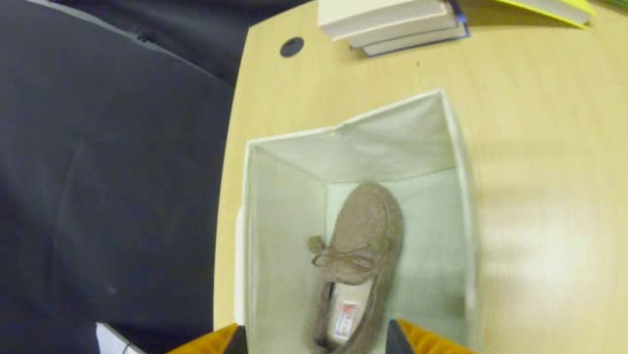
Can you tell me whether the spot at (554, 168) or the spot at (293, 126) is closer to the camera?
Answer:
the spot at (554, 168)
farther from camera: the spot at (248, 14) or the spot at (405, 295)?
Answer:
the spot at (248, 14)
How big is the depth gap between the spot at (164, 314) and the spot at (239, 110)?
Answer:
~10.5 inches
How much distance separates the camera from the spot at (52, 266)?
Answer:
~24.4 inches
Could you work out the distance between the spot at (239, 110) and the spot at (248, 14)?
Answer:
~14.1 inches
